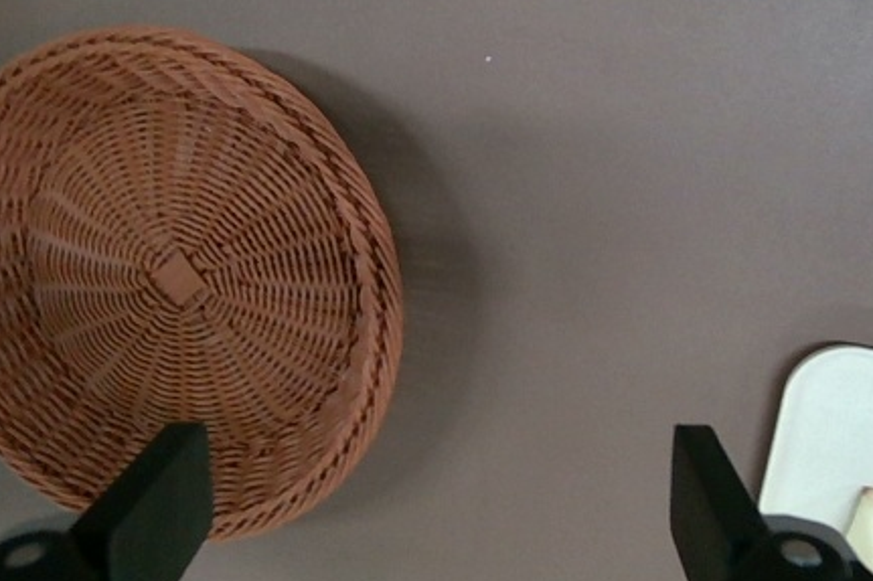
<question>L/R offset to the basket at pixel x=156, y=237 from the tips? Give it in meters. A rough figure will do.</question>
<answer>Left 0.19 m</answer>
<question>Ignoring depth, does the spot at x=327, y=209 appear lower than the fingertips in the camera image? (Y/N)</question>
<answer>N</answer>
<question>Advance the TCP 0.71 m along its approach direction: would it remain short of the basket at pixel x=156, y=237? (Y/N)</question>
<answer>N</answer>
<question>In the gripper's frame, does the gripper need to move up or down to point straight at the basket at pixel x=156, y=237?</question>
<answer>Down</answer>
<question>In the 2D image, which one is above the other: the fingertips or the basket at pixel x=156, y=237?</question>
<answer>The basket at pixel x=156, y=237</answer>
